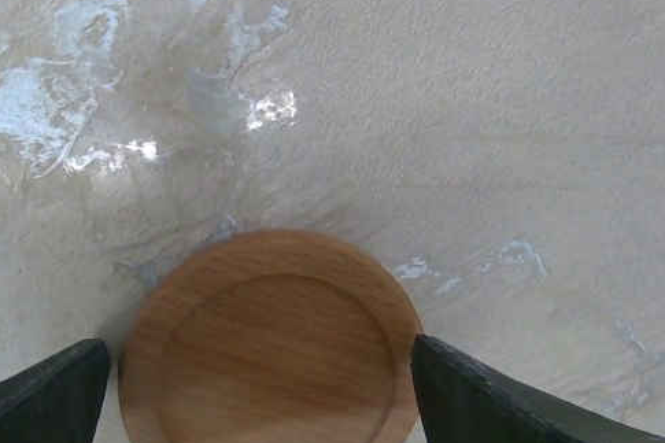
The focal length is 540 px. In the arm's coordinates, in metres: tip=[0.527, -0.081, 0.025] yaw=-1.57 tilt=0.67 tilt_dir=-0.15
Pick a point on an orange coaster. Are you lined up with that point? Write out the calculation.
Orange coaster: at (266, 391)
Where the gripper would land if lowered straight down: (254, 347)
Gap right in the picture ≈ 0.003 m
Gap up in the picture ≈ -0.014 m
Picture right, in the arm's axes = (cos(yaw), sin(yaw)) = (cos(-1.57), sin(-1.57)) = (0.001, -1.000)
Picture up, in the arm's axes = (-sin(yaw), cos(yaw)) = (1.000, 0.001)
Move = gap right × picture right + gap up × picture up = 0.003 × (0.001, -1.000) + (-0.014) × (1.000, 0.001) = (-0.014, -0.003) m
New position = tip + move = (0.527, -0.081) + (-0.014, -0.003) = (0.513, -0.084) m
Distance to move = √((-0.014)² + (-0.003)²) = 0.014 m
Lined up (within 0.02 m)? 0.014 < 0.02, so yes
